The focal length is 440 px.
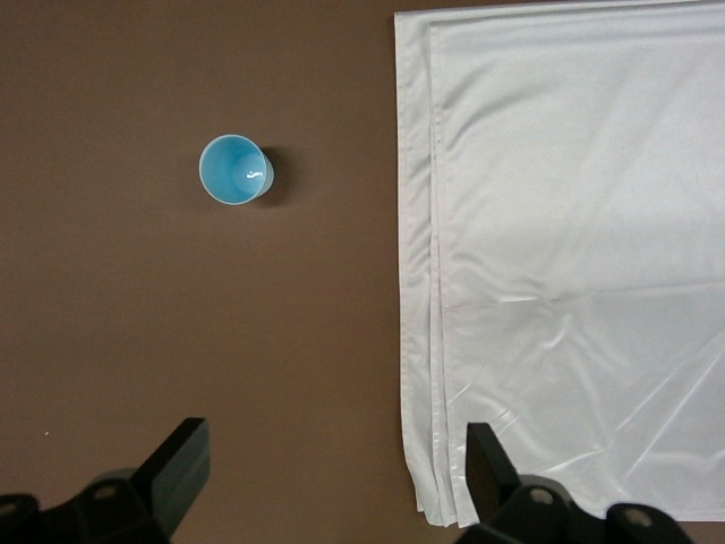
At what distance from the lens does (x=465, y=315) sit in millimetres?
592

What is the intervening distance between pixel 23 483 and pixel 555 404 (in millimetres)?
783

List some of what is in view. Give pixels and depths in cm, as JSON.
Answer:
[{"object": "blue cup", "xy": [235, 169], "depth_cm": 56.5}]

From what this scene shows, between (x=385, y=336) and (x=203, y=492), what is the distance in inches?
14.15

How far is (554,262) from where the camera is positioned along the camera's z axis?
578mm

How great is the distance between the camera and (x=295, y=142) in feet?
1.838

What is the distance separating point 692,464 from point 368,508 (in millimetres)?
470

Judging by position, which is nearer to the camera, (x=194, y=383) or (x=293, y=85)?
(x=293, y=85)

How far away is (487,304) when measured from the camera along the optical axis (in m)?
0.589

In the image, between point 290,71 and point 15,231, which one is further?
point 15,231

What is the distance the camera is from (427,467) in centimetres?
62.6

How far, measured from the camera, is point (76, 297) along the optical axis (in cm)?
59.6

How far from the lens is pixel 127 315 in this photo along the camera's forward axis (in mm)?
600

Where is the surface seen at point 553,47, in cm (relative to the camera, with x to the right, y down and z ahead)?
(23.0, -28.2, 53.4)

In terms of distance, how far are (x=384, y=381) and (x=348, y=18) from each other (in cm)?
47.0

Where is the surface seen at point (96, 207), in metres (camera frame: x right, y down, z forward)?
(-0.357, -0.091, 0.577)

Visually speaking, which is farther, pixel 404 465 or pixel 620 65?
pixel 404 465

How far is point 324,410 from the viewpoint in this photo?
2.027 feet
